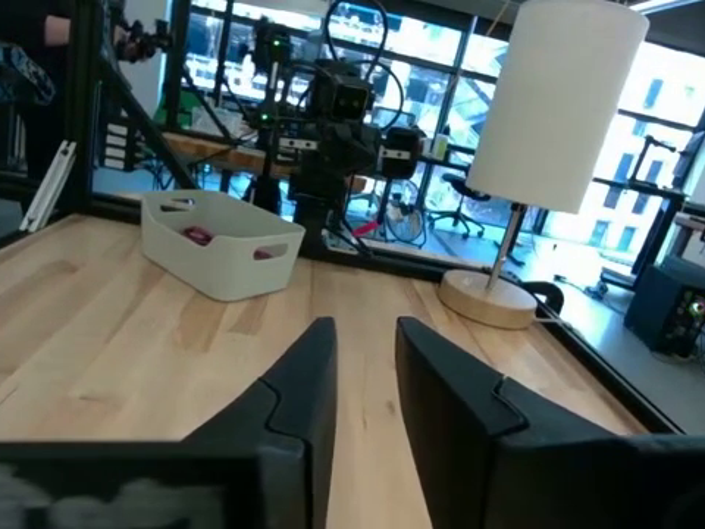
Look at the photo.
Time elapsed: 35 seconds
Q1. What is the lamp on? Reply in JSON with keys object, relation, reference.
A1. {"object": "lamp", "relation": "on", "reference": "wooden table"}

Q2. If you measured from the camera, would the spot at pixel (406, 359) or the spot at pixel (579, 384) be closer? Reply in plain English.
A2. Of the spot at pixel (406, 359) and the spot at pixel (579, 384), the lower depth value goes to the spot at pixel (406, 359).

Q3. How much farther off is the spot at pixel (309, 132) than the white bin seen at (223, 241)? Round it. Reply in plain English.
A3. The depth gap between the white bin seen at (223, 241) and the farther spot at pixel (309, 132) is 0.08 metres.

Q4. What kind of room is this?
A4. A robotics lab or workshop

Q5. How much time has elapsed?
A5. 35 seconds

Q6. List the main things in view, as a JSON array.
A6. ["table", "bin", "lamp", "robot arm", "gripper fingers", "windows", "office chair"]

